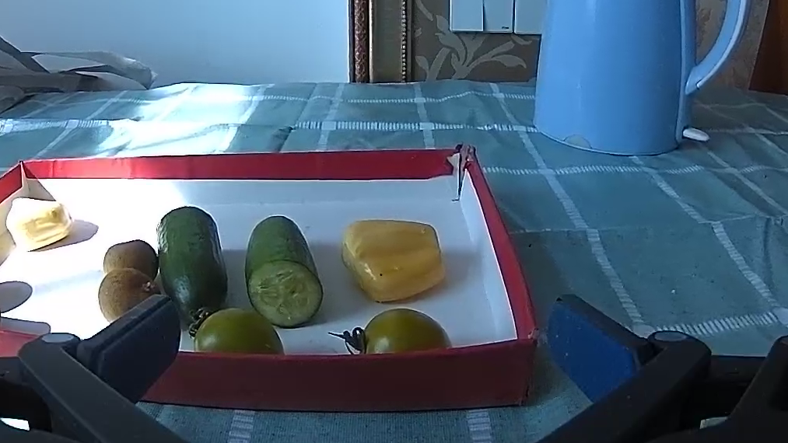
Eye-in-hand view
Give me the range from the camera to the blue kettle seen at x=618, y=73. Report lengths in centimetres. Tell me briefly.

Its depth is about 45.7 cm.

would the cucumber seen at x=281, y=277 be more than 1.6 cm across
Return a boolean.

True

